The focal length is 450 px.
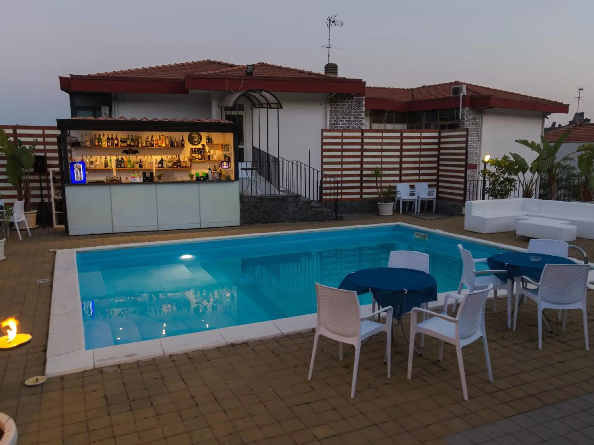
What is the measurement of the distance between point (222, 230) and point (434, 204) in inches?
291

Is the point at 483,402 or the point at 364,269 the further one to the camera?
the point at 364,269

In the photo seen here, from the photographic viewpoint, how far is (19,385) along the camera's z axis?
151 inches

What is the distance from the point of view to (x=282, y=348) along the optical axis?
4639 millimetres

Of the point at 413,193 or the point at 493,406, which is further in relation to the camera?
the point at 413,193

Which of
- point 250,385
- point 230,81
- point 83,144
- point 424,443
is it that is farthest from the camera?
point 230,81

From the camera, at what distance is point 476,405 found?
11.7 feet

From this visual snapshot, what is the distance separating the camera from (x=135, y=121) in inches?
433

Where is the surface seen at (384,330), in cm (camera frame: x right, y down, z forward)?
(76, 94, 396)

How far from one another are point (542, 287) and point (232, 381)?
3222 millimetres

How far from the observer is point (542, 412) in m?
3.47

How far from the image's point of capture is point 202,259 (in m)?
9.56

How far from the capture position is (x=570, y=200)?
1468cm

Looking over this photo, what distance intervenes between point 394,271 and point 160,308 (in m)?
3.68

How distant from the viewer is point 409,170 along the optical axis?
1521 centimetres

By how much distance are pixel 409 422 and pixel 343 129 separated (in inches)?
469

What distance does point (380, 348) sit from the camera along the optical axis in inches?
184

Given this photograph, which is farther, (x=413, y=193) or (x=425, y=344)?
(x=413, y=193)

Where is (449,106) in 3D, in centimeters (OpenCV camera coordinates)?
(590, -453, 1773)

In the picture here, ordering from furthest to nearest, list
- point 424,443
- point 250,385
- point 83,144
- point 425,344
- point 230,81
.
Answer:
point 230,81 > point 83,144 > point 425,344 > point 250,385 > point 424,443

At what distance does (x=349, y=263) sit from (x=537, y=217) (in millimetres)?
5196

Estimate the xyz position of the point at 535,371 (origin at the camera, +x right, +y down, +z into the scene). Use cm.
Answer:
(216, 135, 415)

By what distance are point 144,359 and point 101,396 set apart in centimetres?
69
